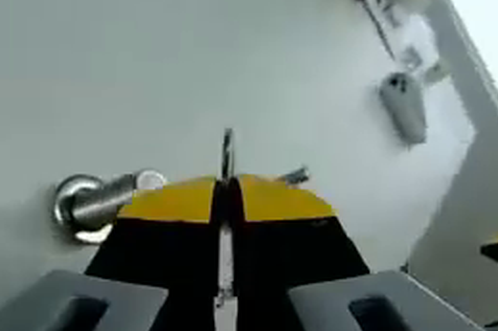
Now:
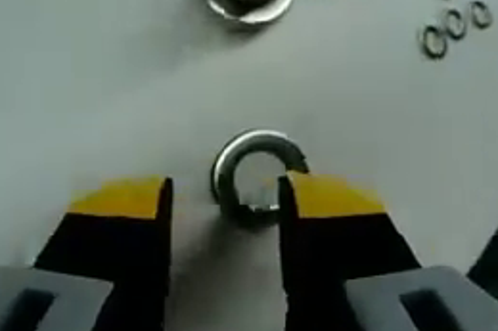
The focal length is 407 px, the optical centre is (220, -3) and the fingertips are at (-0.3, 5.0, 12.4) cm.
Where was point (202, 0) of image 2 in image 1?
[49, 208]
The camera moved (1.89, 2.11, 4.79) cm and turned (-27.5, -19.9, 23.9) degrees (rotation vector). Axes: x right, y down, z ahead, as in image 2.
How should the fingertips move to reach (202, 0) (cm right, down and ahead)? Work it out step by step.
Same point in image 1: (49, 208)
Lens distortion: too large to triangulate
Depth ≈ 16.1 cm
Right of the camera = (x - centre x) × depth / focal length = (202 - 220) × 16.1 / 407 = -0.7 cm
Down from the camera = (y - centre y) × depth / focal length = (0 - (-3)) × 16.1 / 407 = 0.1 cm
Offset = (right, down, depth) - fingertips = (-0.7, 0.1, 16.1) - (-0.3, 5.0, 12.4) = (-0.4, -4.9, 3.7) cm
Between the fingers? no
